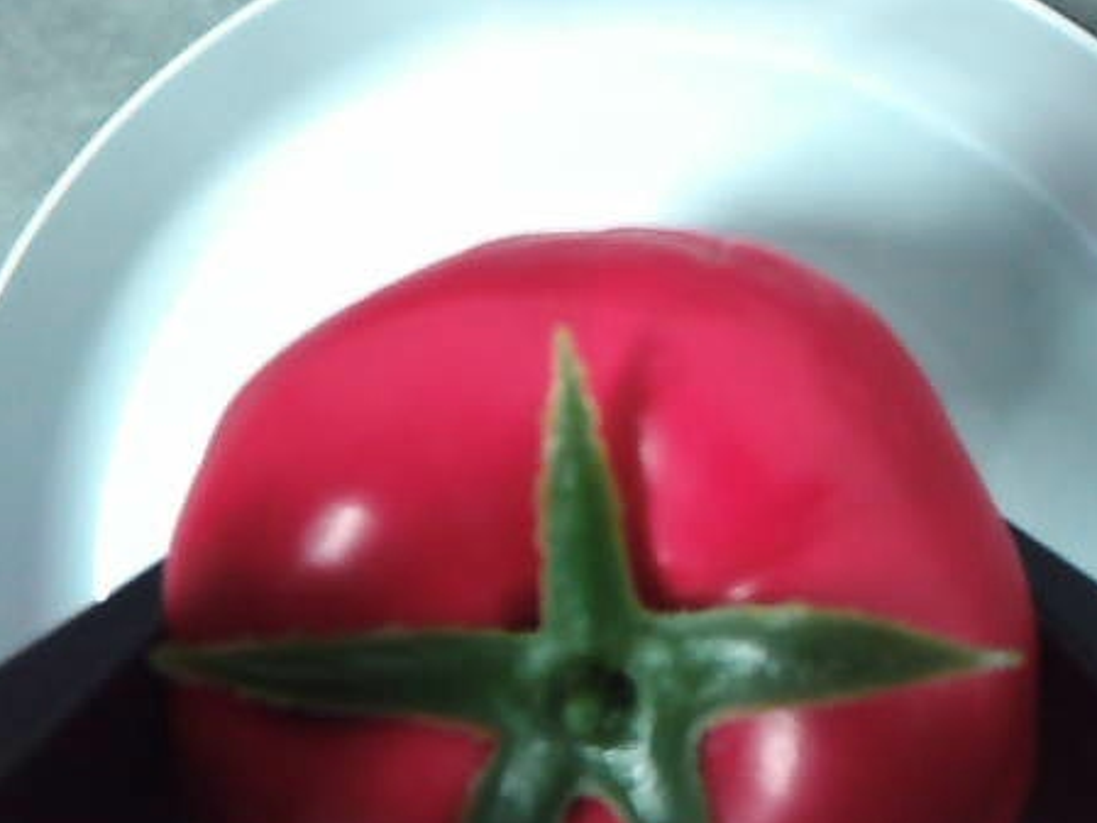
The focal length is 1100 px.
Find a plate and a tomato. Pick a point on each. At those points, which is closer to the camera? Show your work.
Plate: at (805, 84), depth ~ 14.4 cm
Tomato: at (695, 611), depth ~ 8.2 cm
Compare the depths: 8.2 < 14.4
Answer: tomato
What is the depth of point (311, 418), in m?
0.092
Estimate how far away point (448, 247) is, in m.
0.155
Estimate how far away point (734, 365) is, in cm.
8.9
